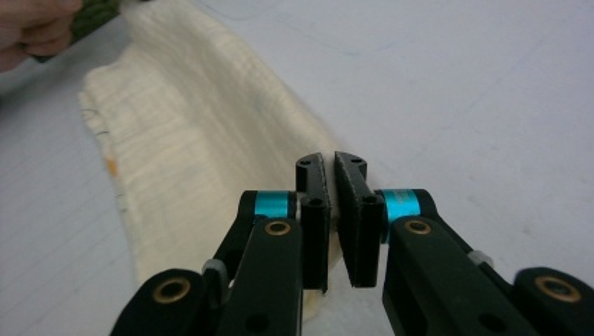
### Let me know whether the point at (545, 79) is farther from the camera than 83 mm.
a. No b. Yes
b

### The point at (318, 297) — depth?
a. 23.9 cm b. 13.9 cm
b

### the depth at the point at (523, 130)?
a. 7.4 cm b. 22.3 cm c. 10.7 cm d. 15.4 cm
d

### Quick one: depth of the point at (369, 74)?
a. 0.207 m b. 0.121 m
a

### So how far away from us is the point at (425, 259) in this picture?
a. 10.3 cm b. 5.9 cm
b

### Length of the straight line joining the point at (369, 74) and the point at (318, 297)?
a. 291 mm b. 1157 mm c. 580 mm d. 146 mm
d

